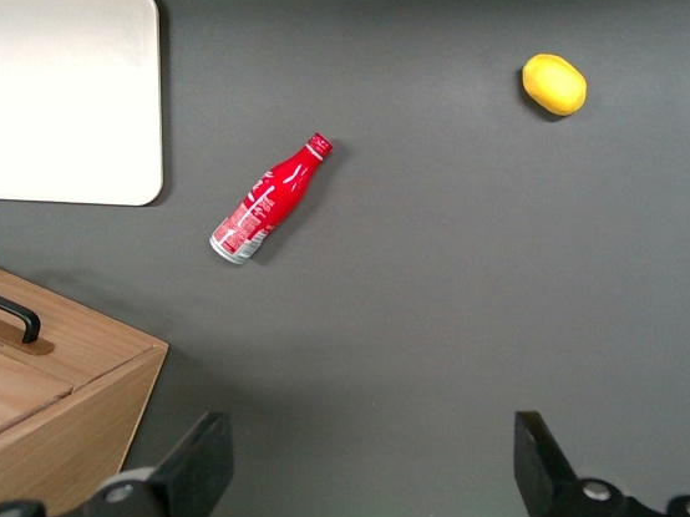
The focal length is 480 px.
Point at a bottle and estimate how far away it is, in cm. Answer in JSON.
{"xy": [277, 192], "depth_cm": 56.6}
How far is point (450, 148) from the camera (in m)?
0.603
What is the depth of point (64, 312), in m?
0.596
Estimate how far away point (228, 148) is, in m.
0.611
